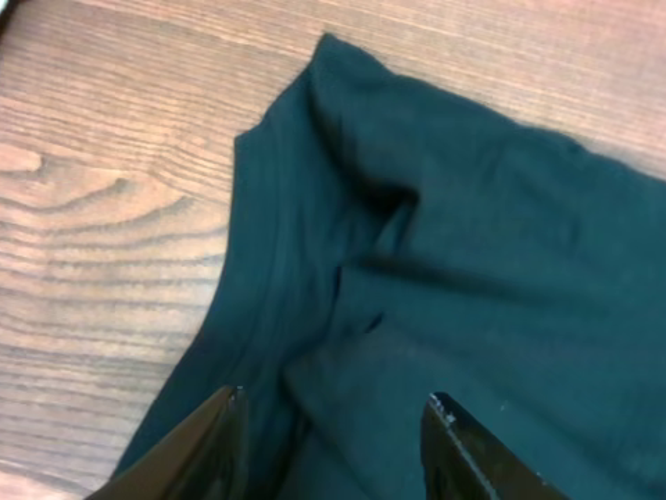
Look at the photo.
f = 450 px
what is distance of the point at (423, 236) to the camera
Roughly is fine.
Answer: approx. 21 cm
Find the depth of the point at (598, 200). Roughly is fine.
Answer: approx. 22 cm
If I'm looking through this camera, how far away is the point at (308, 381)? Roughly is fine.
Answer: approx. 18 cm
Seen from the camera, which is farther off, the point at (394, 93) or the point at (81, 228)?
Answer: the point at (394, 93)
How far from the camera would you say the point at (146, 361) is? Roughly is fine.
Answer: approx. 18 cm
